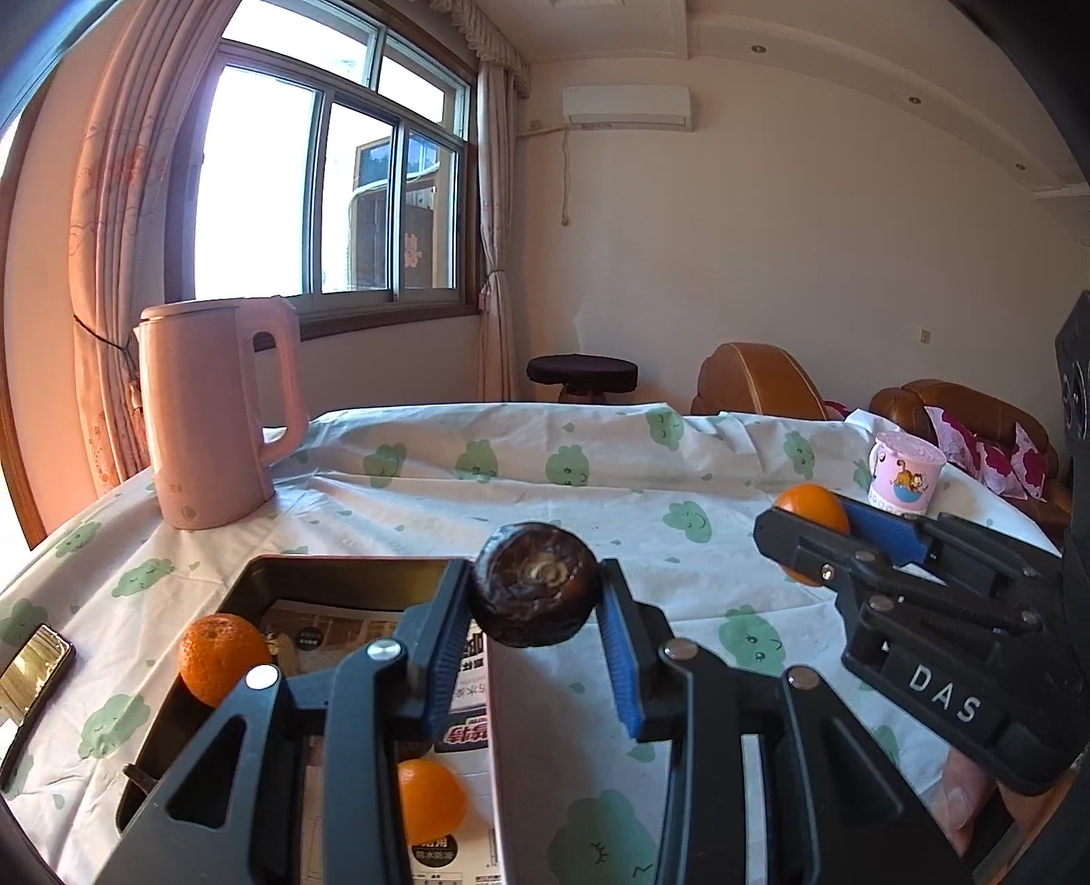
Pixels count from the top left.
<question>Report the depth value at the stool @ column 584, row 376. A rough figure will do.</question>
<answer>around 206 centimetres</answer>
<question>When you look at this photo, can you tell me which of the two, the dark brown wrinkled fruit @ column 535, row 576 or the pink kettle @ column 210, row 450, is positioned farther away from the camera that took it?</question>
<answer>the pink kettle</answer>
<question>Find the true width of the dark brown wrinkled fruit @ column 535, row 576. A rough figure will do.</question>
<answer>around 3 centimetres</answer>
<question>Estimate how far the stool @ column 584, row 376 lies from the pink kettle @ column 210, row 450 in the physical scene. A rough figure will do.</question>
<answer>around 190 centimetres</answer>
